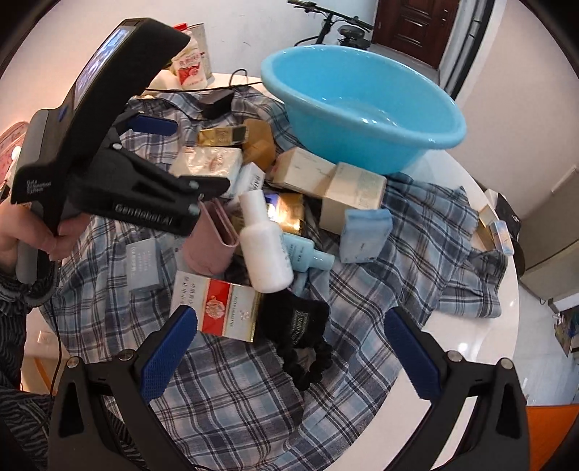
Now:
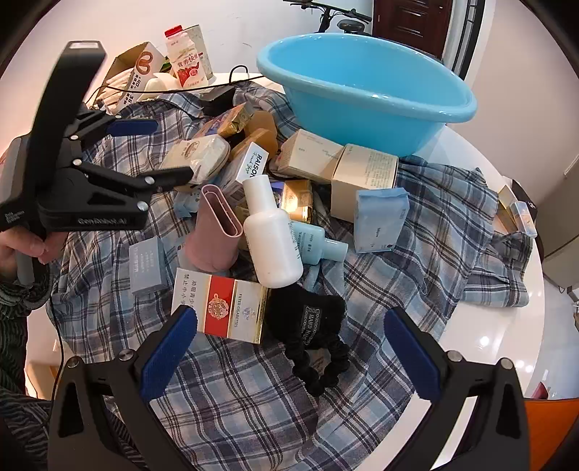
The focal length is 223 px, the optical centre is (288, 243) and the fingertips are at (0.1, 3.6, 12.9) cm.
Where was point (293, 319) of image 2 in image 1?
[283, 321]
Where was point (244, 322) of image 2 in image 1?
[238, 322]
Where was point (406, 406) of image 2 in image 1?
[383, 402]
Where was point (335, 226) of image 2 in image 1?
[323, 237]
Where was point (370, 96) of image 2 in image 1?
[365, 121]
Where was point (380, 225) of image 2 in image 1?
[364, 241]
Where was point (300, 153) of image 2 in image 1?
[296, 170]
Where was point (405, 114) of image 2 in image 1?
[396, 140]
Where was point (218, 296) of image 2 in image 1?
[215, 298]
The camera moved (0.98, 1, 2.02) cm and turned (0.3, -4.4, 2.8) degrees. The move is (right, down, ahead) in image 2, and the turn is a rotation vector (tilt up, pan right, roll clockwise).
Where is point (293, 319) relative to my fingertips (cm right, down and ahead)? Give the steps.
Same point in image 1: (283, 321)
Lens distortion: small
With the camera's turn undone = (283, 321) rotated by (-0.3, 4.4, -2.8) degrees = (304, 322)
Shift in x = 304 - 293 = 11 px
Pixels from centre = 304 - 288 = 16 px
Depth = (focal length * move right - pixels from centre * move ahead) / shift = (223 * 0.98 - 16 * 2.02) / 11 = (218.54 - 32.32) / 11 = 186.22 / 11 = 16.9 cm
Right of the camera ~ 0.4 cm
Down from the camera ~ 6.1 cm
Offset = (right, down, depth) - fingertips = (0.4, 6.1, 16.9) - (0.1, 3.6, 12.9) = (0.3, 2.5, 4.0) cm
Is that point where the fingertips would close? no
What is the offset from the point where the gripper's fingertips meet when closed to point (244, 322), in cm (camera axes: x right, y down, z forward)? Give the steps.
Same point in image 1: (238, 322)
Lens distortion: small
With the camera's turn undone = (238, 322) rotated by (-0.3, 4.4, -2.8) degrees = (260, 324)
Shift in x = 260 - 244 = 16 px
Pixels from centre = 260 - 288 = -28 px
Depth = (focal length * move right - pixels from centre * move ahead) / shift = (223 * 0.98 - (-28) * 2.02) / 16 = (218.54 - (-56.56)) / 16 = 275.1 / 16 = 17.2 cm
Right of the camera ~ -3.6 cm
Down from the camera ~ 6.5 cm
Offset = (right, down, depth) - fingertips = (-3.6, 6.5, 17.2) - (0.1, 3.6, 12.9) = (-3.7, 2.9, 4.3) cm
Is that point where the fingertips would close? no
